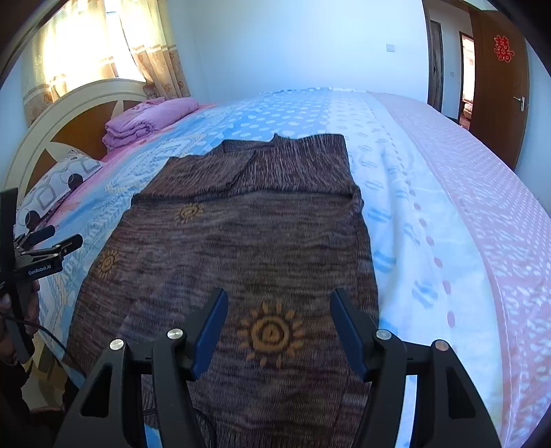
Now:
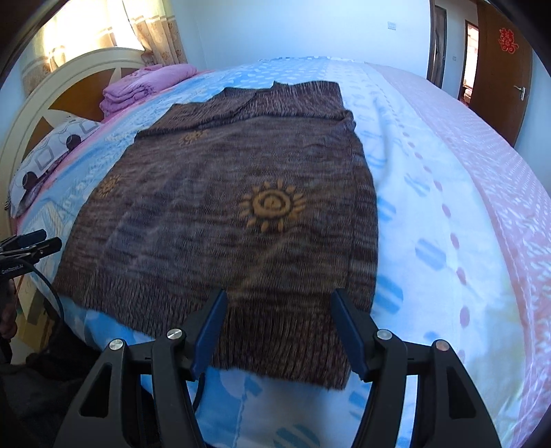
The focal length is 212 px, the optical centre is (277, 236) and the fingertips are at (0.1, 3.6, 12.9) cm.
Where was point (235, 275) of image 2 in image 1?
[238, 402]
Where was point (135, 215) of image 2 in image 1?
[136, 322]
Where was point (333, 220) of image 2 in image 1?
[331, 355]
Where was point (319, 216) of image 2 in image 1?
[316, 355]
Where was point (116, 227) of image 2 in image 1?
[120, 328]
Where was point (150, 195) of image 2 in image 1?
[148, 301]
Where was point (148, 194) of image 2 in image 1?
[146, 299]
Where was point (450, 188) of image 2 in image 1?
[459, 286]
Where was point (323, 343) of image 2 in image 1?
out of view
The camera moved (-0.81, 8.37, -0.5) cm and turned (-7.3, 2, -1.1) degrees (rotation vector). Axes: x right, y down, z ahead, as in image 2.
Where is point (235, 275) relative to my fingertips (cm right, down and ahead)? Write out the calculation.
In image 1: (238, 402)
Lens distortion: too large to triangulate
Depth ≈ 14.2 cm
Right of the camera = (x - centre x) · depth / focal length = (235 - 277) · 14.2 / 212 = -2.8 cm
Down from the camera = (y - centre y) · depth / focal length = (275 - 236) · 14.2 / 212 = 2.6 cm
Offset = (right, down, depth) - fingertips = (-2.8, 2.6, 14.2) - (0.1, 3.6, 12.9) = (-2.9, -1.0, 1.3) cm
If I closed now, would that point be between the fingertips? no
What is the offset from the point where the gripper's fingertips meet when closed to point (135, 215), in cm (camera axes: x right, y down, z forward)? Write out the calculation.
In image 1: (136, 322)
Lens distortion: too large to triangulate
Depth ≈ 17.7 cm
Right of the camera ≈ -14.3 cm
Down from the camera ≈ -2.1 cm
Offset = (right, down, depth) - fingertips = (-14.3, -2.1, 17.7) - (0.1, 3.6, 12.9) = (-14.4, -5.7, 4.8) cm
If I closed now, would that point be between the fingertips? no
